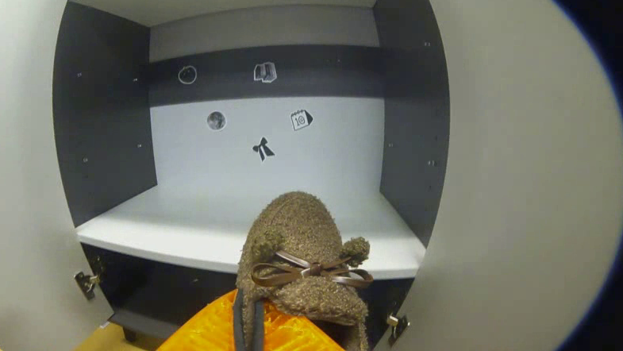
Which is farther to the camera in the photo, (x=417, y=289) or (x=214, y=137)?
(x=214, y=137)

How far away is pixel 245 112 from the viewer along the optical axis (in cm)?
48.5

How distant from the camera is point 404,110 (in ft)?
1.211

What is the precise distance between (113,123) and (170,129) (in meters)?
0.147

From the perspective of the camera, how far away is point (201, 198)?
45.3 centimetres

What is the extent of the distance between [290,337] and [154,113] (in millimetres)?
568

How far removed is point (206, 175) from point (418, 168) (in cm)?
42.3

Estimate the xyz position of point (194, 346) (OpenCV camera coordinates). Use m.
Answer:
(-0.041, 0.078, 0.071)

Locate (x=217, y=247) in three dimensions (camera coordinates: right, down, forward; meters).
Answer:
(-0.110, 0.098, 0.278)

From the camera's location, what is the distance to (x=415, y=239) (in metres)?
0.317

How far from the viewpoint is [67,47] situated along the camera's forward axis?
0.635 feet

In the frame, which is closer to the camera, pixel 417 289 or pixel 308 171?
pixel 417 289

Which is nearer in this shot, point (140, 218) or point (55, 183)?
point (55, 183)

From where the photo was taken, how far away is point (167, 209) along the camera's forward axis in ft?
1.268

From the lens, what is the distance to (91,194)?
0.960 ft

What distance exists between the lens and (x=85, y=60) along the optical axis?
0.241 meters

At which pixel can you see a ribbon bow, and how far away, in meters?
(312, 271), 0.122 meters

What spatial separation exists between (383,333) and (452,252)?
195mm
